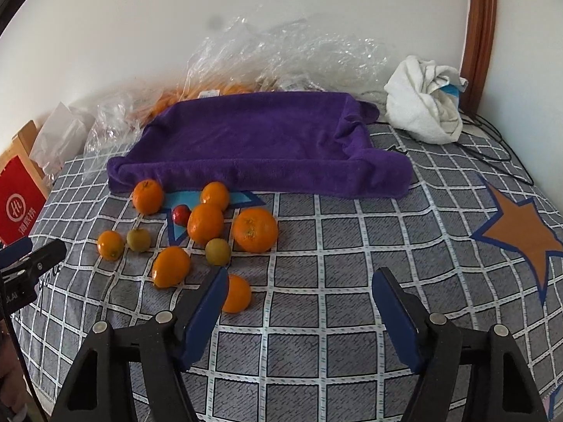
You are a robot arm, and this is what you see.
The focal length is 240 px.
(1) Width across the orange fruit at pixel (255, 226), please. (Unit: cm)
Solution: 4.1 centimetres
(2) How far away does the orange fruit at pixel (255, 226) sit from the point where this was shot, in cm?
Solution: 20.1 centimetres
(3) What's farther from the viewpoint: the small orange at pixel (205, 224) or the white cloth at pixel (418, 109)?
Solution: the white cloth
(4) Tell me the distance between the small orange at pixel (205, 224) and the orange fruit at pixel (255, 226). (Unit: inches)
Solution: 1.9 inches
